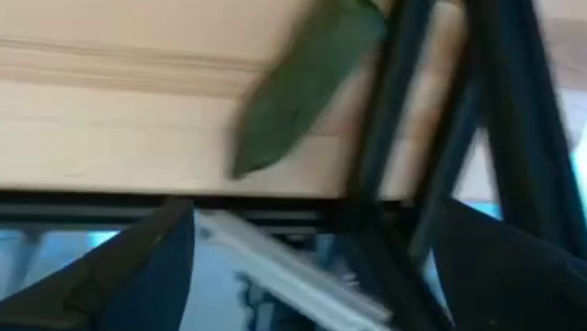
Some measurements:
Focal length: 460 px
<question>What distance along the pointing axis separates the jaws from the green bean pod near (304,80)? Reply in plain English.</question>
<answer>I'd say 14.6 centimetres.</answer>
